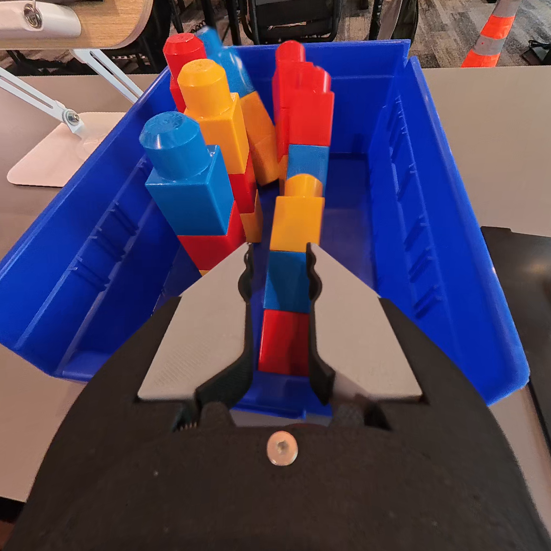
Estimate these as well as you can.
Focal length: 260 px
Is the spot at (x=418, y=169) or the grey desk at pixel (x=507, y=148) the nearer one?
the spot at (x=418, y=169)
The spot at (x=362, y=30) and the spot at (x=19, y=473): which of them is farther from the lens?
the spot at (x=362, y=30)
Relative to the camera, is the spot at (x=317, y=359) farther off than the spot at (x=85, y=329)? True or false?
false
